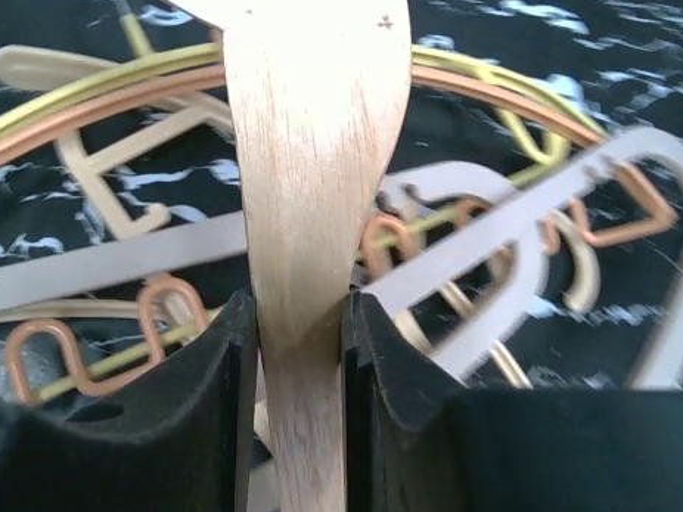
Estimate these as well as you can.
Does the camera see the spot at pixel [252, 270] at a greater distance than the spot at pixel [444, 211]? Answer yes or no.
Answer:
No.
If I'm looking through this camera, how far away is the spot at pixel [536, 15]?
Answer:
Approximately 13.5 in.
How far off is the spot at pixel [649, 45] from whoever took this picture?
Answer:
Approximately 14.2 in.
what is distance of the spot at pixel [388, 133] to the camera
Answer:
Approximately 5.3 in.
